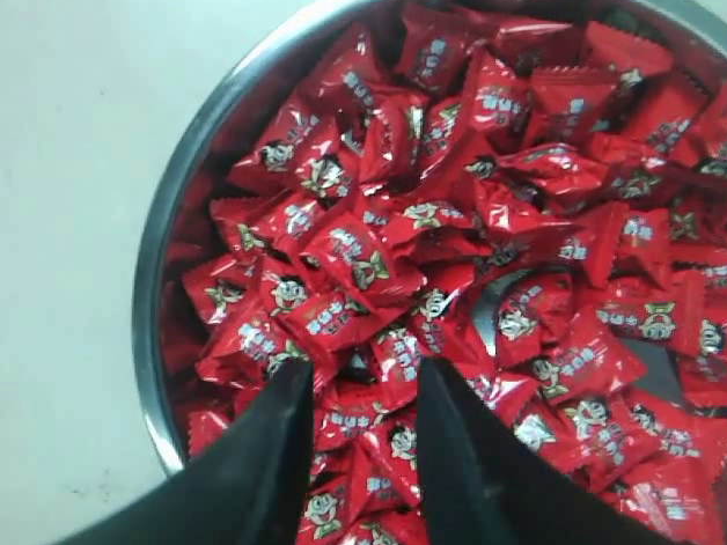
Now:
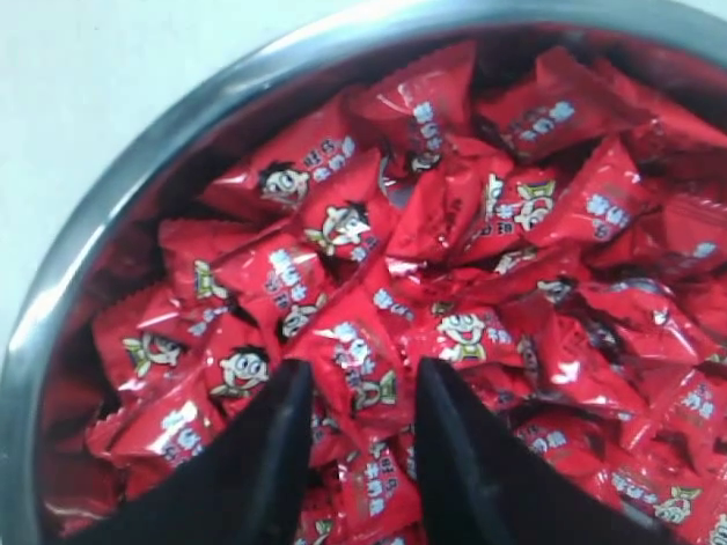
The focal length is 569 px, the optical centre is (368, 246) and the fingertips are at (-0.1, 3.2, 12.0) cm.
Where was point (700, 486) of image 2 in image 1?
[672, 300]
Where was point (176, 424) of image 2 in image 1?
[250, 330]
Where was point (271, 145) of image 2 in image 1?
[264, 134]
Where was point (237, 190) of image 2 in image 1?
[250, 167]
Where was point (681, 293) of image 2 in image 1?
[580, 145]
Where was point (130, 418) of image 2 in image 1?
[219, 334]
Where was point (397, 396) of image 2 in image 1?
[389, 272]
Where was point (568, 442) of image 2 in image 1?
[544, 288]
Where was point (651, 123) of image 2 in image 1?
[500, 32]
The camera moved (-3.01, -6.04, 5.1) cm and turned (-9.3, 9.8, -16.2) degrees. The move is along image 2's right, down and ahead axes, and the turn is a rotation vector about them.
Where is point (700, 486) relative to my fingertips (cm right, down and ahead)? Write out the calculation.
Same point in image 1: (672, 300)
Lens distortion: small
With the camera's turn undone = (672, 300) rotated by (9.3, -9.8, 16.2) degrees = (543, 271)
Parallax in y = 271 - 486 = -215 px
Pixels from centre = 271 - 246 = 25 px
Depth = (focal length · move down - pixels from centre · move ahead) / parallax = (569 · (-6.04) - 25 · 5.1) / (-215) = (-3436.76 - 127.5) / (-215) = -3564.26 / (-215) = 16.6 cm
Right of the camera = (x - centre x) · depth / focal length = (700 - 368) · 16.6 / 569 = 9.7 cm
Down from the camera = (y - centre y) · depth / focal length = (486 - 246) · 16.6 / 569 = 7.0 cm
From the fingertips = (right, down, depth) - fingertips = (9.7, 7.0, 16.6) - (-0.1, 3.2, 12.0) = (9.8, 3.8, 4.6) cm
Between the fingers? no
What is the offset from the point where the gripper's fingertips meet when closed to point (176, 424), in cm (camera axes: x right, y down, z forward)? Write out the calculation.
Same point in image 1: (250, 330)
Lens distortion: small
With the camera's turn undone = (250, 330) rotated by (9.3, -9.8, 16.2) degrees = (139, 188)
Parallax in y = 188 - 424 = -236 px
Pixels from centre = 188 - 246 = -58 px
Depth = (focal length · move down - pixels from centre · move ahead) / parallax = (569 · (-6.04) - (-58) · 5.1) / (-236) = (-3436.76 - (-295.8)) / (-236) = -3140.96 / (-236) = 13.3 cm
Right of the camera = (x - centre x) · depth / focal length = (176 - 368) · 13.3 / 569 = -4.5 cm
Down from the camera = (y - centre y) · depth / focal length = (424 - 246) · 13.3 / 569 = 4.2 cm
From the fingertips = (right, down, depth) - fingertips = (-4.5, 4.2, 13.3) - (-0.1, 3.2, 12.0) = (-4.4, 1.0, 1.3) cm
Between the fingers? maybe
